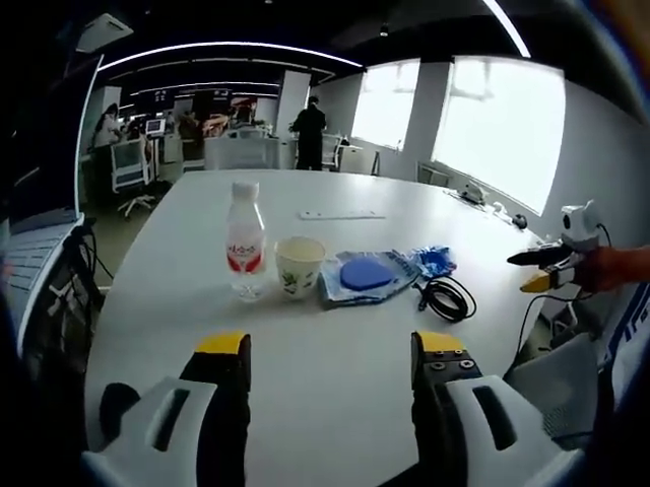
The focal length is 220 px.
* **farthest of the surface at column 301, row 341 and the surface at column 416, row 252:** surface at column 416, row 252
* **farthest of the surface at column 383, row 142 and the surface at column 260, row 311:** surface at column 383, row 142
* **farthest of the surface at column 369, row 123 and the surface at column 410, row 147:** surface at column 369, row 123
* **the surface at column 425, row 70 z distance from camera (centimetres):** 233
* **the surface at column 369, row 123–the surface at column 260, row 311 distance (centimetres):** 447
* **spatial distance the surface at column 416, row 252 to the surface at column 410, row 147 (centimetres):** 307
